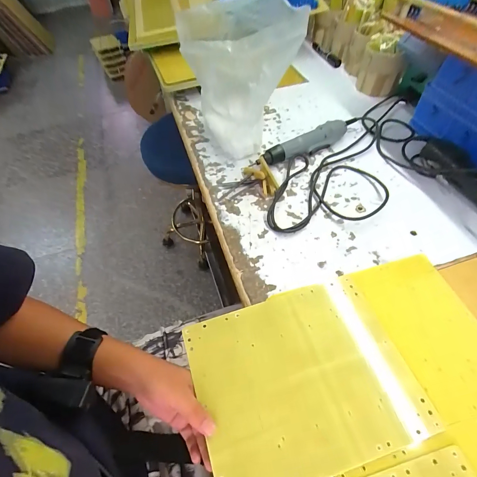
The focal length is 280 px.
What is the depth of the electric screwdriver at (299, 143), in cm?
56.3
